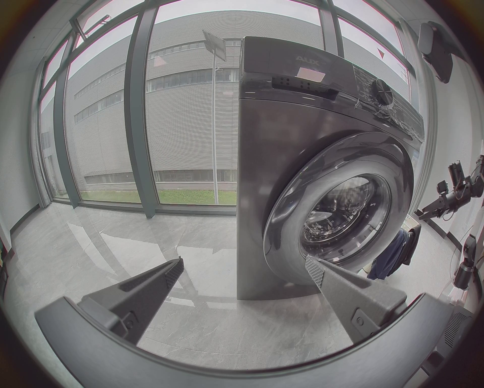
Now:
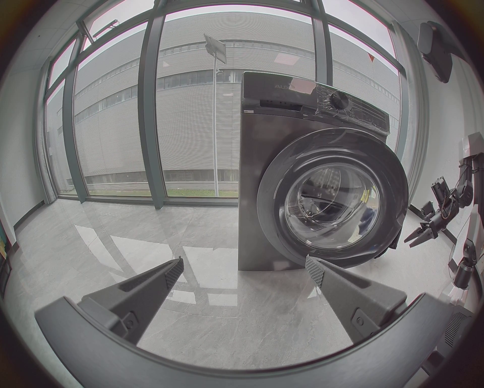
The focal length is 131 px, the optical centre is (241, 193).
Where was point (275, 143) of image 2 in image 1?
[295, 150]
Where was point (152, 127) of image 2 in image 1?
[140, 128]
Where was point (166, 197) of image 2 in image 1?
[158, 204]
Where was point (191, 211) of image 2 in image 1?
[185, 221]
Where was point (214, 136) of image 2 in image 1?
[213, 136]
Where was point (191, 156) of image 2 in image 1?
[185, 159]
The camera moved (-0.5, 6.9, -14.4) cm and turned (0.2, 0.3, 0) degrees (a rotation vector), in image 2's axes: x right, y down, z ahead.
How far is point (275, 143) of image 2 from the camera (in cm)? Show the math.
Match in image 1: (295, 150)
Lens distortion: small
Corrected for the turn = (295, 150) rotated by (-0.2, -0.3, 0) degrees = (294, 151)
Shift in x = 294 - 275 = 19 px
Pixels from centre = 294 - 241 = 53 px
Depth = (focal length · move right - pixels from centre · move ahead) / shift = (131 · (-0.5) - 53 · (-14.4)) / 19 = (-65.5 - (-763.2)) / 19 = 697.7 / 19 = 36.7 cm
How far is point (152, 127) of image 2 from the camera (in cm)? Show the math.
Match in image 1: (140, 128)
Lens distortion: too large to triangulate
Depth by eye ≈ 93.3 cm
